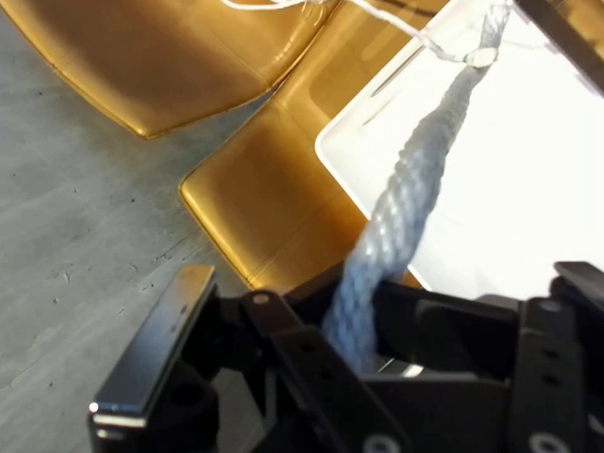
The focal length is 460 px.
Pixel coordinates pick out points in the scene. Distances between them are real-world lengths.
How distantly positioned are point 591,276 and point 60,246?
2.048 ft

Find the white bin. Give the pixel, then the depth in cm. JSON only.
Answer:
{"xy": [550, 157], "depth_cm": 66.3}

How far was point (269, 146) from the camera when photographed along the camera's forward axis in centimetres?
77.3

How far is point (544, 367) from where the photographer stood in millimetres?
89

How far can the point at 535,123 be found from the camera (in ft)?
2.16

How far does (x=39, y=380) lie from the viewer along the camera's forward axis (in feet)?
1.64

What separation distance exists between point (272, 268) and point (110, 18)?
1.562ft

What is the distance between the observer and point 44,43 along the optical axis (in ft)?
2.10

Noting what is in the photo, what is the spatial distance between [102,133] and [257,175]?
28.5 cm

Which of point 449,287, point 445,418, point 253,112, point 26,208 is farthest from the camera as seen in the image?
point 253,112

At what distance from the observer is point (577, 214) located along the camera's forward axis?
2.195ft

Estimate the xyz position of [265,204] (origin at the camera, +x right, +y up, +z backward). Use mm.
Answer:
(-57, 35, -719)

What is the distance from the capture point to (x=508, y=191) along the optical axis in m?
0.70

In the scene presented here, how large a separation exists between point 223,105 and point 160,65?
0.383 ft

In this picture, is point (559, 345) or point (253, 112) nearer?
point (559, 345)

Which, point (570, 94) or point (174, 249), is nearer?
point (570, 94)

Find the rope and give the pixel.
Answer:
[405, 194]

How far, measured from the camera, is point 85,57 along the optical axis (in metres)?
0.66

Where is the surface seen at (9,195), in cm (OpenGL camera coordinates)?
(-39.7, 4.1, -60.1)
